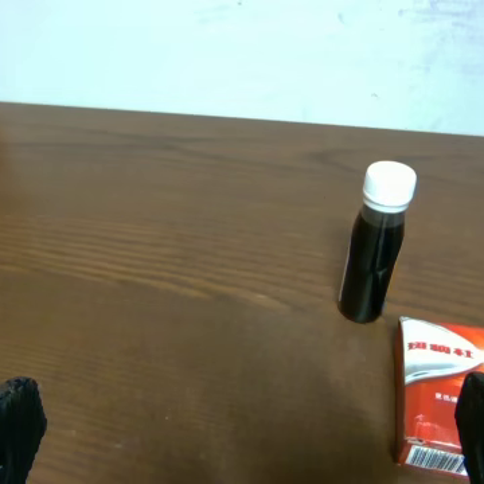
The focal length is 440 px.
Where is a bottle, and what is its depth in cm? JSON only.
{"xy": [390, 176], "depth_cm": 25.3}
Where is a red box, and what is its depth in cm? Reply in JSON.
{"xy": [444, 350], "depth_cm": 25.7}
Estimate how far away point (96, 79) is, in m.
0.621
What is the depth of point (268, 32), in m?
0.531
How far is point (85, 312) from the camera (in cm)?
32.7
